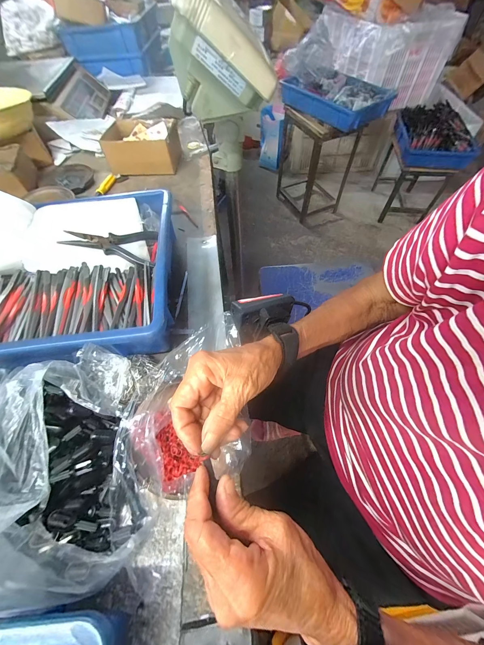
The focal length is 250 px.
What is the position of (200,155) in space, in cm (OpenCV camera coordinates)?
(-10.3, -41.1, 61.1)

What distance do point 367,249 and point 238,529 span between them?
144.4 centimetres

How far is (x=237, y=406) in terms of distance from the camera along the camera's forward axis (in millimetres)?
198

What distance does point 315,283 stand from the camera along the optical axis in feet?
3.506

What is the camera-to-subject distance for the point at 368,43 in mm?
1158

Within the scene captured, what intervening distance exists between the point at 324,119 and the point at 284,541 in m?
1.389

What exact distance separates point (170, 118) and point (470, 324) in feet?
2.280

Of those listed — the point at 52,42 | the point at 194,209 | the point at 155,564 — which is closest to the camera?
the point at 155,564

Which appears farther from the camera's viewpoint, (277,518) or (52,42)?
(52,42)

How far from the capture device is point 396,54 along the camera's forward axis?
1.112 meters

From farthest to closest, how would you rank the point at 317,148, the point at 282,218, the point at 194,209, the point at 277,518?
1. the point at 282,218
2. the point at 317,148
3. the point at 194,209
4. the point at 277,518

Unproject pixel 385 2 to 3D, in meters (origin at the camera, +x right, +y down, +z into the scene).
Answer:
(0.687, -1.527, 1.181)

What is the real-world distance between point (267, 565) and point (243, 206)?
1600mm

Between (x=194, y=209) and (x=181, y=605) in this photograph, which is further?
(x=194, y=209)

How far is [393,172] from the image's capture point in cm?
144.8

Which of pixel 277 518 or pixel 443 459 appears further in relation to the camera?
pixel 443 459

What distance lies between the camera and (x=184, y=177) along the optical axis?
0.569m

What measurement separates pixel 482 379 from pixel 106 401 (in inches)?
13.16

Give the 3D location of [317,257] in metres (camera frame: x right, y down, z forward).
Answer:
(0.398, -0.346, 1.310)

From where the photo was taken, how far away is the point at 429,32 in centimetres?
108.3

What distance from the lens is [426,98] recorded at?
4.495 ft

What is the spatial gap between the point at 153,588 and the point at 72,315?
294mm

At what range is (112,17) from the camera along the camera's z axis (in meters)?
0.833
